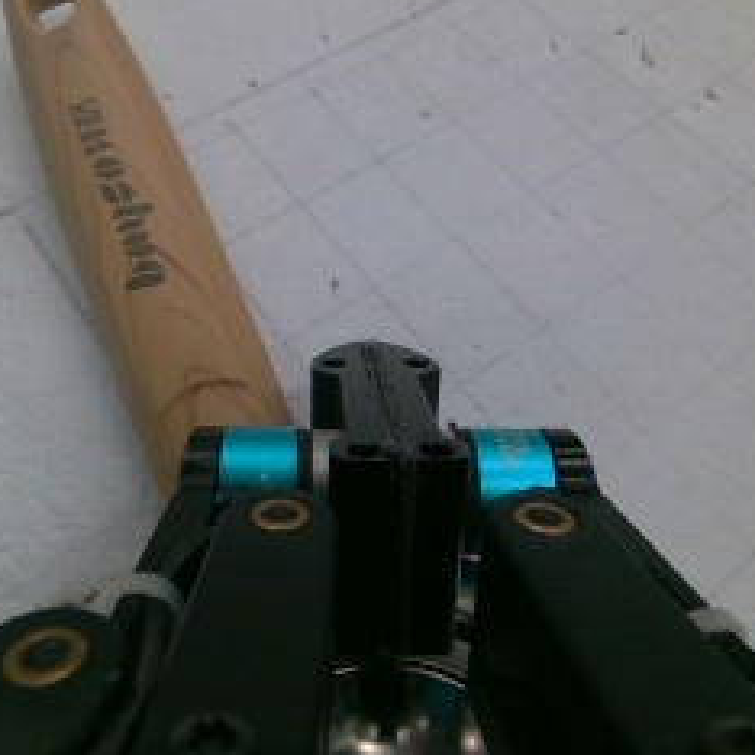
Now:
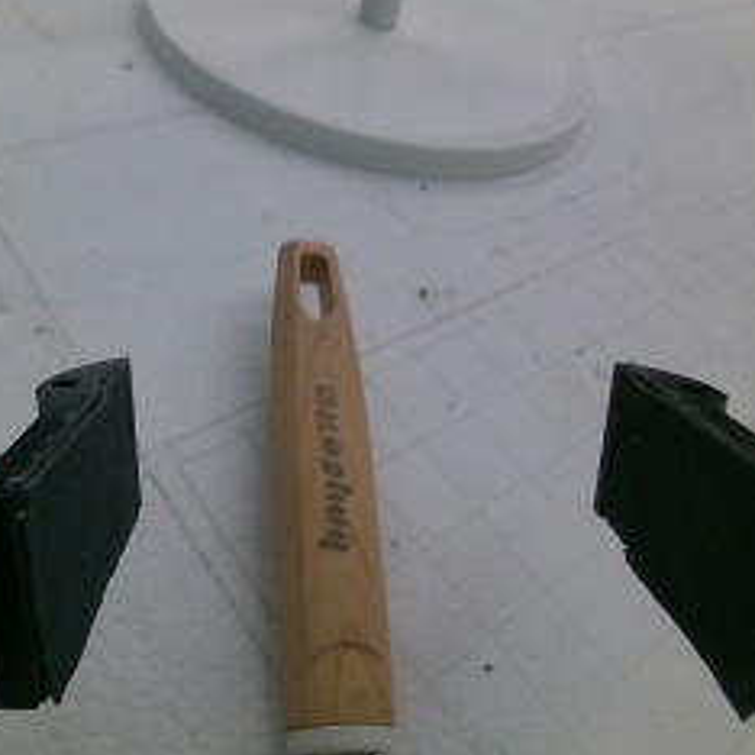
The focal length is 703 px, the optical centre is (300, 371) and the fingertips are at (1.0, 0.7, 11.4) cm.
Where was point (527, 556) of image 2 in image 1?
[519, 288]
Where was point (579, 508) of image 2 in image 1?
[600, 225]
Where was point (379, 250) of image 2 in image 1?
out of view
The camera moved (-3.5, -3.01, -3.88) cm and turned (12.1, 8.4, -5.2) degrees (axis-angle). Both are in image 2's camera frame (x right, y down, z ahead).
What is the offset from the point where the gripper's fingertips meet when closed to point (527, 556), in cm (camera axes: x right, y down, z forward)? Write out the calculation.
Match in image 1: (519, 288)
Lens distortion: small
Without the rotation = (519, 288) rotated by (-12.1, -8.4, 5.2) degrees = (410, 452)
Disparity in x = 410 - 527 = -117 px
Pixels from centre = 410 - 300 = 110 px
Depth = (focal length · move right - pixels from centre · move ahead) / disparity = (703 · (-3.5) - 110 · (-3.88)) / (-117) = (-2460.5 - (-426.8)) / (-117) = -2033.7 / (-117) = 17.4 cm
Right of the camera = (x - centre x) · depth / focal length = (527 - 300) · 17.4 / 703 = 5.6 cm
Down from the camera = (y - centre y) · depth / focal length = (556 - 371) · 17.4 / 703 = 4.6 cm
Offset = (right, down, depth) - fingertips = (5.6, 4.6, 17.4) - (1.0, 0.7, 11.4) = (4.6, 3.9, 6.0) cm
Would closing now pinch that exact spot? no
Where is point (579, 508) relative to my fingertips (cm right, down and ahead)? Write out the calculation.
Match in image 1: (600, 225)
Lens distortion: small
Without the rotation = (600, 225) rotated by (-12.1, -8.4, 5.2) degrees = (485, 400)
Disparity in y = 400 - 508 = -108 px
Pixels from centre = 400 - 371 = 29 px
Depth = (focal length · move down - pixels from centre · move ahead) / disparity = (703 · (-3.01) - 29 · (-3.88)) / (-108) = (-2116.03 - (-112.52)) / (-108) = -2003.51 / (-108) = 18.6 cm
Right of the camera = (x - centre x) · depth / focal length = (579 - 300) · 18.6 / 703 = 7.4 cm
Down from the camera = (y - centre y) · depth / focal length = (508 - 371) · 18.6 / 703 = 3.6 cm
Offset = (right, down, depth) - fingertips = (7.4, 3.6, 18.6) - (1.0, 0.7, 11.4) = (6.4, 2.9, 7.2) cm
Would closing now pinch that exact spot? no
